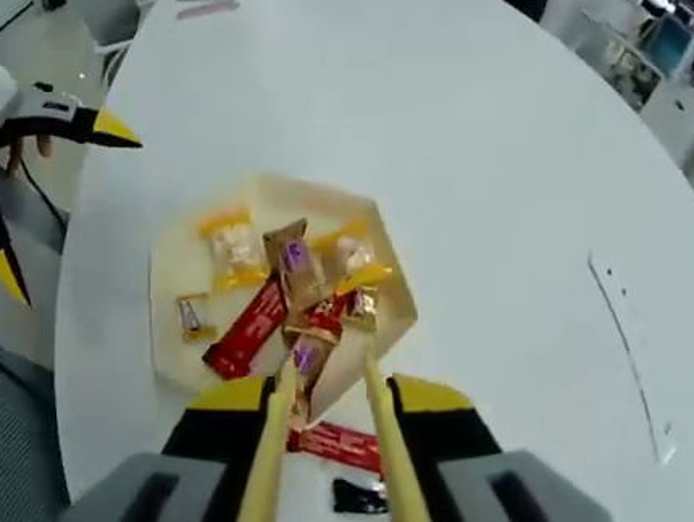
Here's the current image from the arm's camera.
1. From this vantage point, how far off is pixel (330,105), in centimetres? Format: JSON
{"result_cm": 41.0}
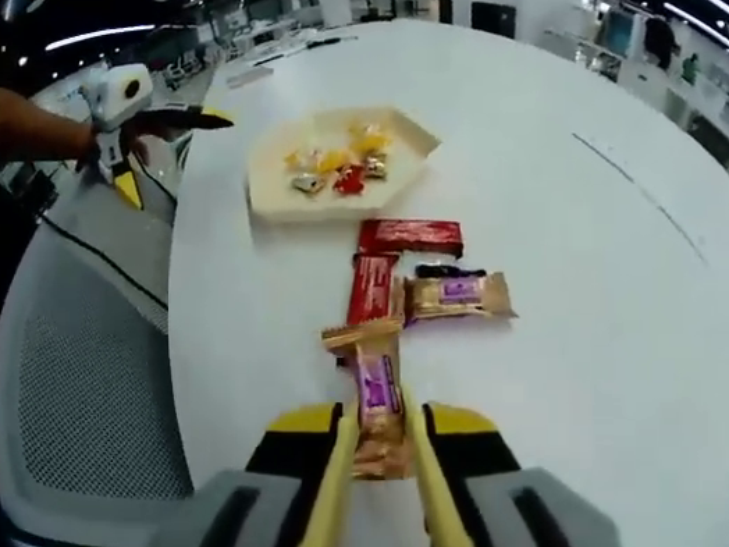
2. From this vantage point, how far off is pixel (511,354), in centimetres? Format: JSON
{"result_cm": 17.7}
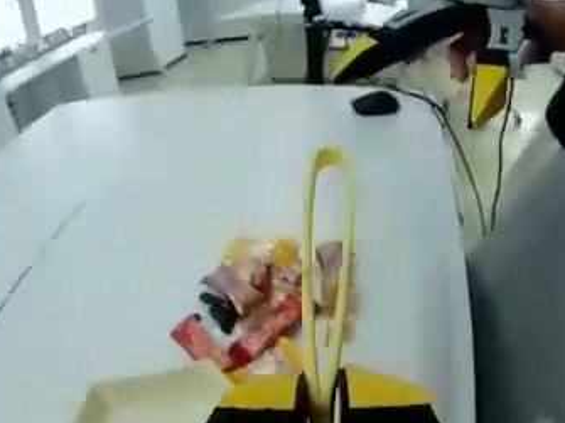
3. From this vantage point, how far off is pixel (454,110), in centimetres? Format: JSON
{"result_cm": 227.4}
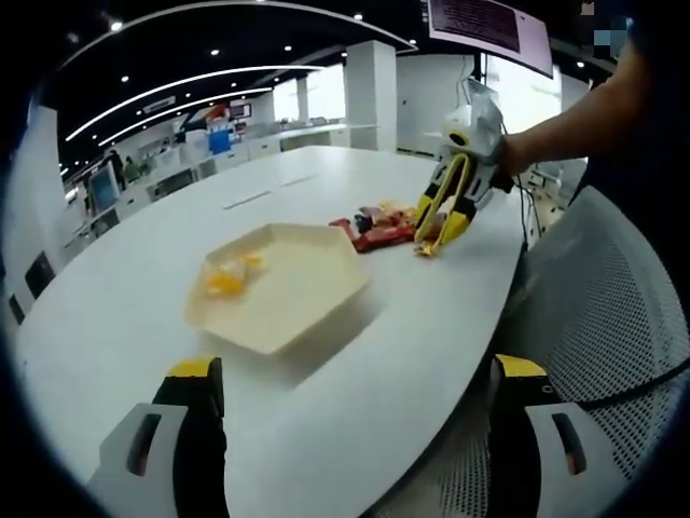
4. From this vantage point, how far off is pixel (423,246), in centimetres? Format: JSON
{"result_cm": 31.2}
